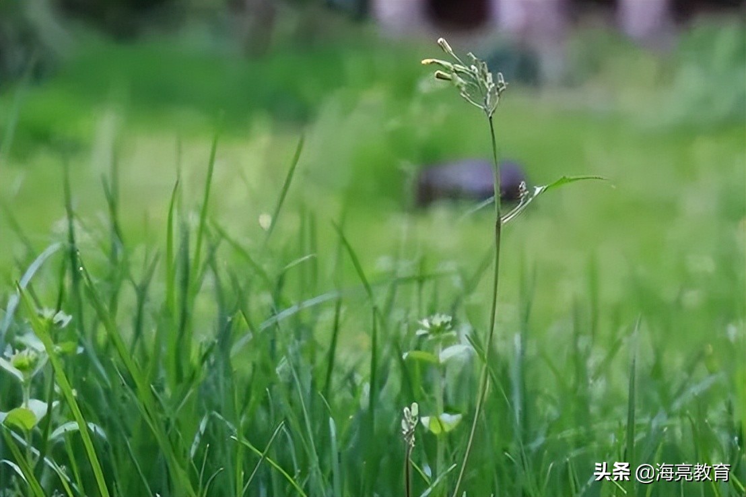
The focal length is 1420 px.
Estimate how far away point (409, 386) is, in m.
0.425
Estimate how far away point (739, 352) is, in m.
0.502
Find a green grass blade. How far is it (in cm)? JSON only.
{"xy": [205, 207], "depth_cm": 40.8}
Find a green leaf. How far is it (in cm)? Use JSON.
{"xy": [563, 183], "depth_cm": 34.8}
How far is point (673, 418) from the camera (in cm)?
44.5
